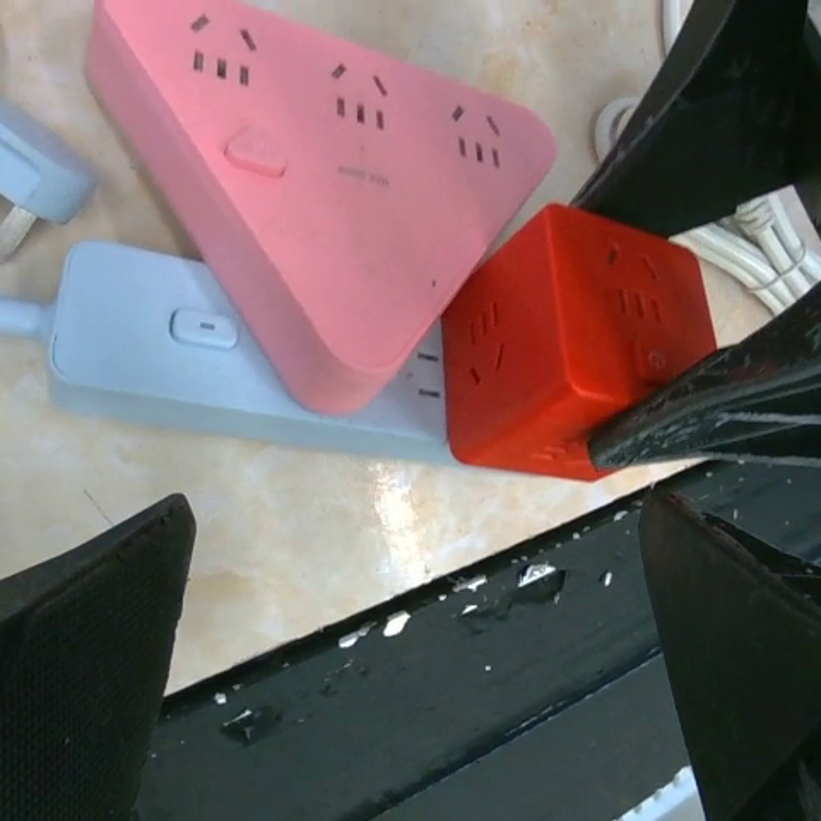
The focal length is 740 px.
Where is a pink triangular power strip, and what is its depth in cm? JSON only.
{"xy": [346, 170], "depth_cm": 20.8}
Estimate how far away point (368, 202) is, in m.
0.209
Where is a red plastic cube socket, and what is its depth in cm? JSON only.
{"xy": [577, 317], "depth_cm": 18.9}
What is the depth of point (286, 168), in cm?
19.9
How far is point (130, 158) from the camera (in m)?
0.228
